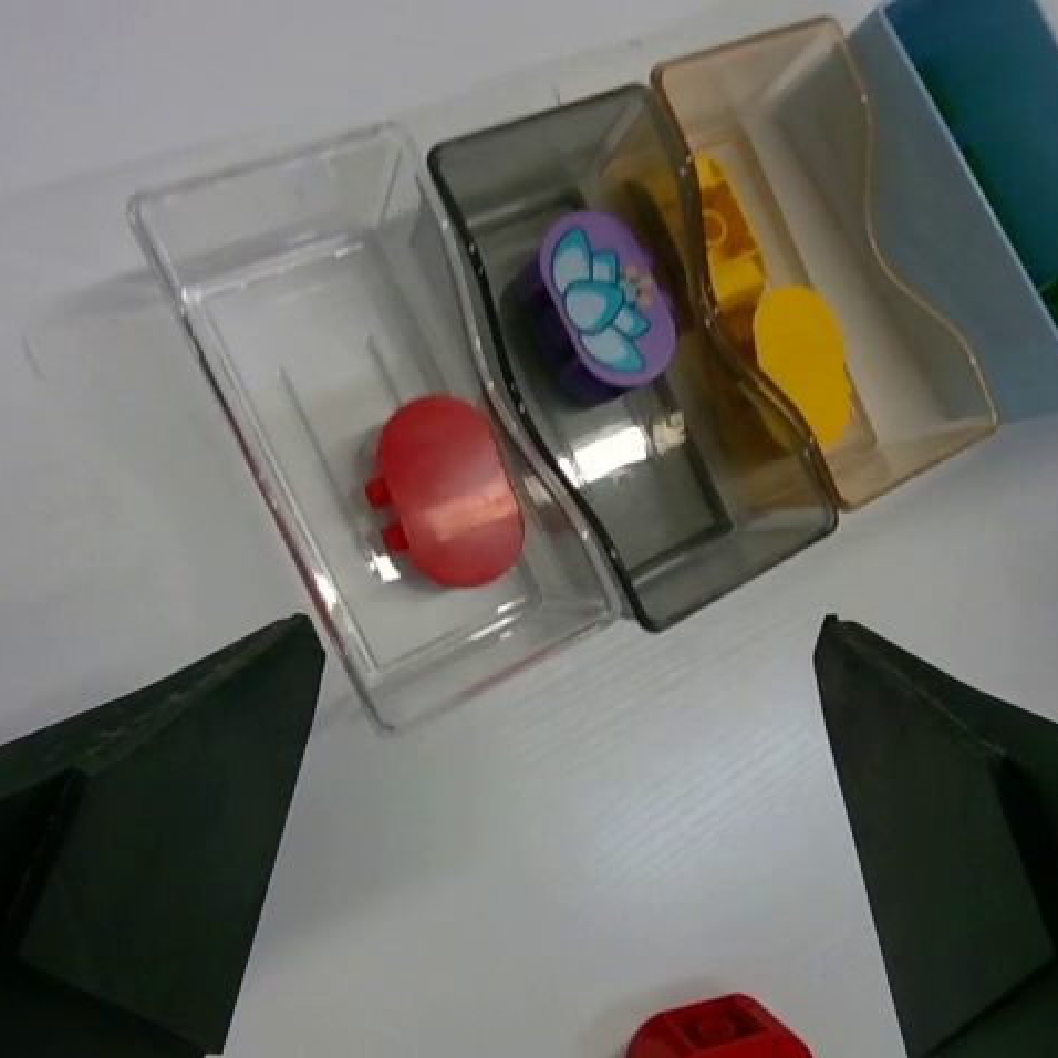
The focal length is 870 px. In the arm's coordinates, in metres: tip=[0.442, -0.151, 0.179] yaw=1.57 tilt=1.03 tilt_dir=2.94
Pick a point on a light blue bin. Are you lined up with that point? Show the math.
Light blue bin: at (1010, 153)
Where the gripper would land if lowered straight down: (432, 645)
Offset right in the picture ≈ 0.238 m
Offset up in the picture ≈ 0.209 m
Picture right, in the arm's axes = (cos(yaw), sin(yaw)) = (cos(1.57), sin(1.57)) = (0.001, 1.000)
Picture up, in the arm's axes = (-sin(yaw), cos(yaw)) = (-1.000, 0.001)
Move = offset right · picture right + offset up · picture up = 0.238 · (0.001, 1.000) + 0.209 · (-1.000, 0.001) = (-0.209, 0.238) m
New position = tip + move = (0.442, -0.151) + (-0.209, 0.238) = (0.233, 0.087) m
Distance to move = √((-0.209)² + 0.238²) = 0.317 m
Lined up (within 0.02 m)? 0.317 ≥ 0.02, so no
